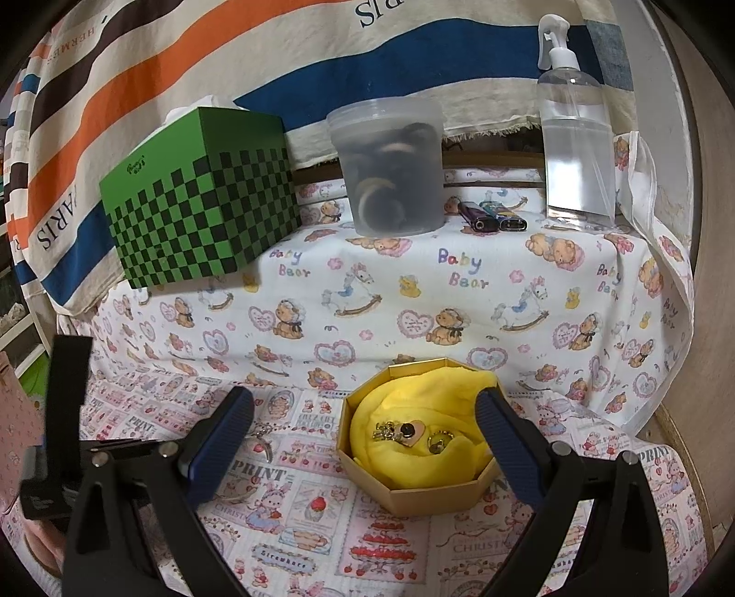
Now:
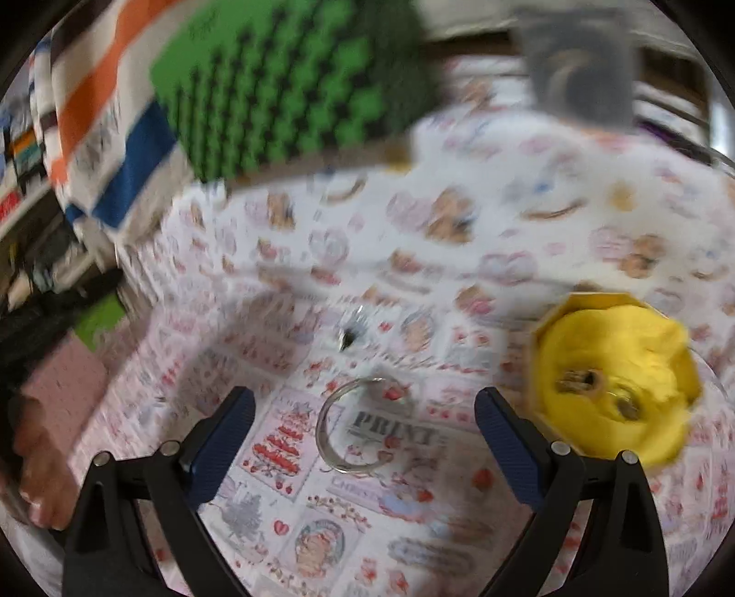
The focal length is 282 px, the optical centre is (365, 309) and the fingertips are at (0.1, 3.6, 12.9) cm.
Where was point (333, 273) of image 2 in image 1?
[222, 362]
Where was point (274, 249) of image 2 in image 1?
[181, 342]
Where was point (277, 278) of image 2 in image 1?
[186, 365]
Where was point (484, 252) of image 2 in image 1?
[315, 343]
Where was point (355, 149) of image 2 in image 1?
[223, 275]
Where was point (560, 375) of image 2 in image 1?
[376, 429]
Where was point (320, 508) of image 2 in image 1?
[208, 525]
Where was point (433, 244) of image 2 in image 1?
[281, 340]
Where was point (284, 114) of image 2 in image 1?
[180, 246]
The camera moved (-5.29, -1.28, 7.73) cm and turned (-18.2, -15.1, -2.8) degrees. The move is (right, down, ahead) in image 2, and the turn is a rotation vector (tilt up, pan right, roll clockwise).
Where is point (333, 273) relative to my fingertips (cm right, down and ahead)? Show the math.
In image 1: (222, 362)
Lens distortion: too large to triangulate
Depth by eye ≈ 24.0 cm
Right of the camera ≈ -2.8 cm
Down from the camera ≈ -3.2 cm
From the fingertips = (right, down, depth) - fingertips = (-2.8, -3.2, 24.0) - (0.1, 3.6, 12.9) = (-2.9, -6.8, 11.1) cm
Would closing now pinch that exact spot? no
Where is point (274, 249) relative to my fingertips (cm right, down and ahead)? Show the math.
In image 1: (181, 342)
Lens distortion: too large to triangulate
Depth by eye ≈ 24.1 cm
Right of the camera ≈ -8.2 cm
Down from the camera ≈ -5.4 cm
From the fingertips = (right, down, depth) - fingertips = (-8.2, -5.4, 24.1) - (0.1, 3.6, 12.9) = (-8.3, -9.0, 11.2) cm
Would closing now pinch that exact spot? no
